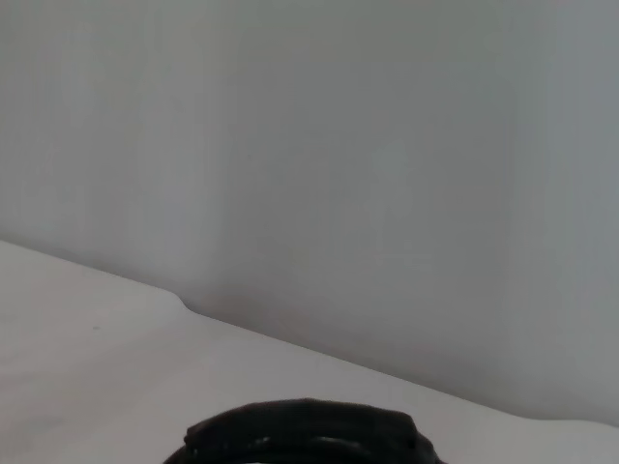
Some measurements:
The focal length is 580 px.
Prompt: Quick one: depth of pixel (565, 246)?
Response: About 422 mm.

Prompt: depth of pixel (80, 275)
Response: About 653 mm.

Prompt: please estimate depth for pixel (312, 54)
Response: About 488 mm.

